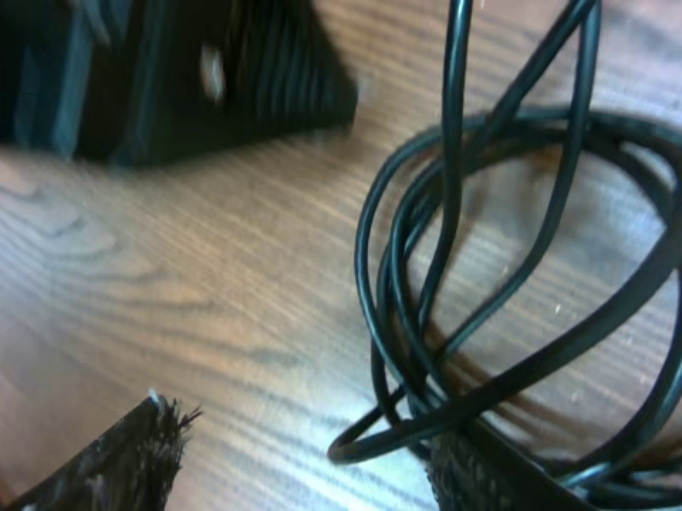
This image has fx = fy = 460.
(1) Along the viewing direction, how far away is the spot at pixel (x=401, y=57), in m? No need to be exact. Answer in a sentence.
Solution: From where the picture was taken, the spot at pixel (x=401, y=57) is about 0.17 metres away.
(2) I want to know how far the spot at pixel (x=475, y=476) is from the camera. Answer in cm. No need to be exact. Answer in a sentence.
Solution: The spot at pixel (x=475, y=476) sits 8 centimetres from the camera.
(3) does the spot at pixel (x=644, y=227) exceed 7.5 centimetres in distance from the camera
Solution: Yes
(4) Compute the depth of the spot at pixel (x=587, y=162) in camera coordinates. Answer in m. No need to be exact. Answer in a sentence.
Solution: From the lens, the spot at pixel (x=587, y=162) is about 0.15 metres away.
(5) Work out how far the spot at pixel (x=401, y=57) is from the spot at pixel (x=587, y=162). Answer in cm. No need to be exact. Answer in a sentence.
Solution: The direct distance between the spot at pixel (x=401, y=57) and the spot at pixel (x=587, y=162) works out to 7 centimetres.
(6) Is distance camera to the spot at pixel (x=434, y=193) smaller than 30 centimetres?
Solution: Yes
